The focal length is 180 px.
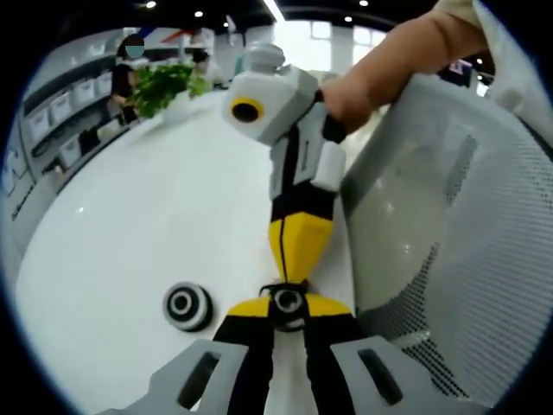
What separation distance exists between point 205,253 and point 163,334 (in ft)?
0.31

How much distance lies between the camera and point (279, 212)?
0.14 m

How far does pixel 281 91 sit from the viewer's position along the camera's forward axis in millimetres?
113

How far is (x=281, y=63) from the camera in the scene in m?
0.11

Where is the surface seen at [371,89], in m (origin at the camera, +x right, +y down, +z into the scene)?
(0.101, -0.137, 0.155)

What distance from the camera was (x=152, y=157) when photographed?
37.3 cm

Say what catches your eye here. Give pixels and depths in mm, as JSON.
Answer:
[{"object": "wheel", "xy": [287, 301], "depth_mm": 121}]

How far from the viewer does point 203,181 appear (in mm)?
268

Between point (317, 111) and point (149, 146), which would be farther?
point (149, 146)

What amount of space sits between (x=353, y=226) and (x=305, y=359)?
181 millimetres

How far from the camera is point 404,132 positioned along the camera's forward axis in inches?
6.62

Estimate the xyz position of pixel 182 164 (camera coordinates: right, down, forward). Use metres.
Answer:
(-0.198, -0.094, 0.318)

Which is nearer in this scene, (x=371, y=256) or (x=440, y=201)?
(x=440, y=201)

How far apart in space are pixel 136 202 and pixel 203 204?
0.14 metres

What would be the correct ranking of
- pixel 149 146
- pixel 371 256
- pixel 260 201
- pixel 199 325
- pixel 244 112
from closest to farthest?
pixel 199 325, pixel 244 112, pixel 371 256, pixel 260 201, pixel 149 146

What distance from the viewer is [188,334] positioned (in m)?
0.11

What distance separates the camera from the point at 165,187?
0.27 meters

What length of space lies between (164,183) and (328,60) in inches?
185.48
